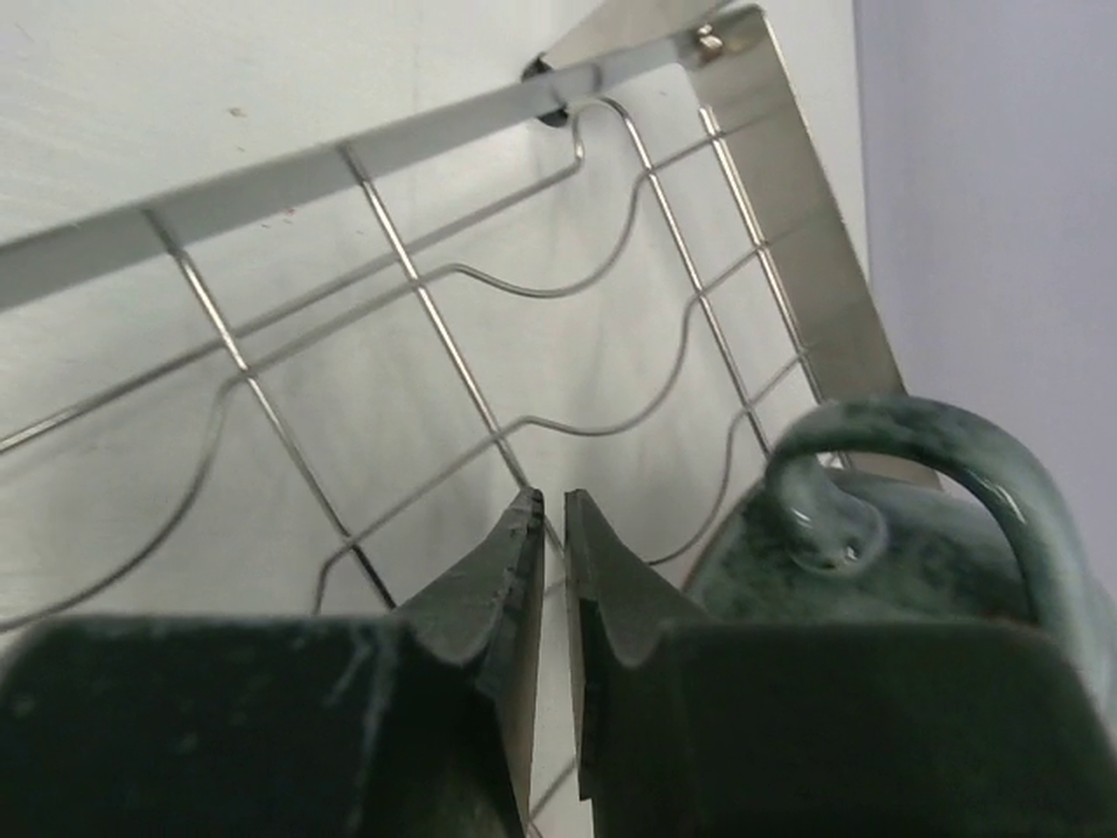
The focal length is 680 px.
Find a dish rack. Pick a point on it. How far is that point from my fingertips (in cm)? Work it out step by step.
Where the fingertips would meet: pixel (554, 504), depth ≈ 14.9 cm
Dish rack: pixel (770, 210), depth ≈ 21.0 cm
Forward = object depth - fingertip depth = 21.0 - 14.9 = 6.1 cm
Right of the fingertips ≈ 6.6 cm
Down from the fingertips ≈ -8.4 cm
Total distance = sqrt(forward^2 + right^2 + down^2) = sqrt(6.1^2 + 6.6^2 + (-8.4)^2) = 12.3 cm
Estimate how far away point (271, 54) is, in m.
0.179
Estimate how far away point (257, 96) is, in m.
0.176
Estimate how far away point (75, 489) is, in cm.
14.6
